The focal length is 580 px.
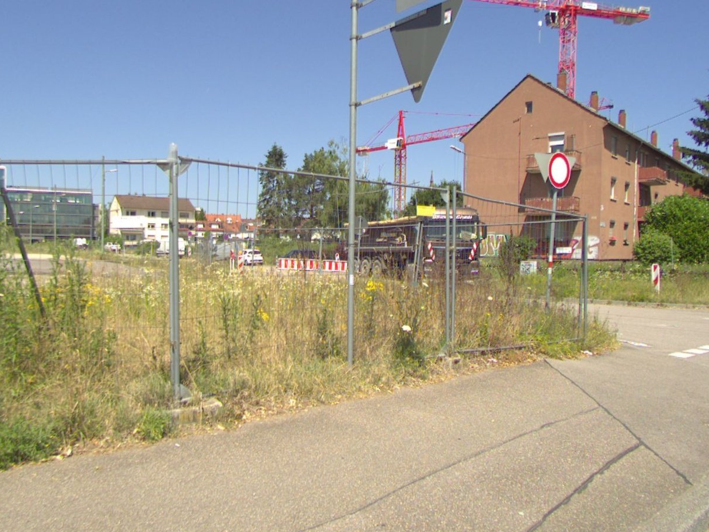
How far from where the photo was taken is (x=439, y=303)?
6943 mm

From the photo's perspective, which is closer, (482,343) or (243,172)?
(243,172)

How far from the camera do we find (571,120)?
130 ft

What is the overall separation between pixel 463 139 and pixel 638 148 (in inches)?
486

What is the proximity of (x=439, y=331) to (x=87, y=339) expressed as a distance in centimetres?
394

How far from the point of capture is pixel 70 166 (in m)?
4.04

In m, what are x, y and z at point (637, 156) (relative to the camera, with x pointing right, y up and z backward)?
(20.06, 7.58, -44.67)

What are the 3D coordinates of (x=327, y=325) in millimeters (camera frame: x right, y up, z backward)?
(-287, -568, -5870)

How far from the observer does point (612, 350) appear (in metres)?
9.03

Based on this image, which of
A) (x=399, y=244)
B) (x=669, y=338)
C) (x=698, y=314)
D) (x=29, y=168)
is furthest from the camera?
(x=399, y=244)

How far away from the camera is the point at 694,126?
43010 millimetres

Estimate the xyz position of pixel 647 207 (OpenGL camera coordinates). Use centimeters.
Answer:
(1910, 375, -4126)

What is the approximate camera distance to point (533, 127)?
1611 inches

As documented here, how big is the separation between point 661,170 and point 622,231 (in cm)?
698

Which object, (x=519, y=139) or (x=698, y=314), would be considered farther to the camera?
(x=519, y=139)

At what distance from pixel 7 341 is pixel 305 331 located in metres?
2.68

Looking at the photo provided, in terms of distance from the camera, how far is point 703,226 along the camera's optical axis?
38787 mm

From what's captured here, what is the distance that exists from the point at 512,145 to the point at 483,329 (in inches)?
1450

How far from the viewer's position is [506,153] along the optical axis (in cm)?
4191

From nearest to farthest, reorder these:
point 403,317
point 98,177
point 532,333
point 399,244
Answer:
point 403,317
point 532,333
point 399,244
point 98,177

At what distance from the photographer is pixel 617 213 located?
41023 millimetres

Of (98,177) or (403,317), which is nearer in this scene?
(403,317)

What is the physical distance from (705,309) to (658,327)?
18.1 ft
